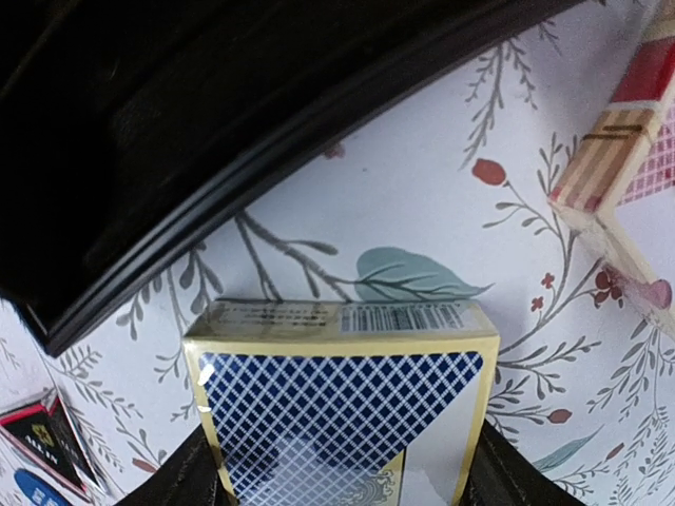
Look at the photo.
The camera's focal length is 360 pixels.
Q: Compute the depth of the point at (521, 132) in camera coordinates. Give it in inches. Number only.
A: 2.8
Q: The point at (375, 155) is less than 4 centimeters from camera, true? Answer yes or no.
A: No.
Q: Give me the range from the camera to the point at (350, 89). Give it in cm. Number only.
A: 4.2
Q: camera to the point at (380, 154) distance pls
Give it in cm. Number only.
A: 7.5
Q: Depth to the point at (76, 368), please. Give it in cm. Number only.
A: 9.6
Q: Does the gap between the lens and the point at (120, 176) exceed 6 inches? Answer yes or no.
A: No.
